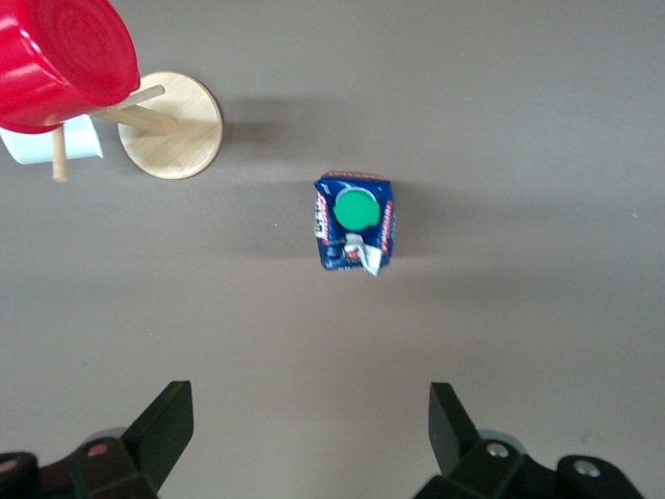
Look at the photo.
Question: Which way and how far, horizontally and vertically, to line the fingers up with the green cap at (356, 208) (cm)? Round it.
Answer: 3 centimeters to the right; 8 centimeters up.

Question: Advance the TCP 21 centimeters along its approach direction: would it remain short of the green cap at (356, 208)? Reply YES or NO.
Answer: NO.

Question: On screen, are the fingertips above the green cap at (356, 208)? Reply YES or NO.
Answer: NO.

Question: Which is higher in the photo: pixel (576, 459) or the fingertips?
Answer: The fingertips.

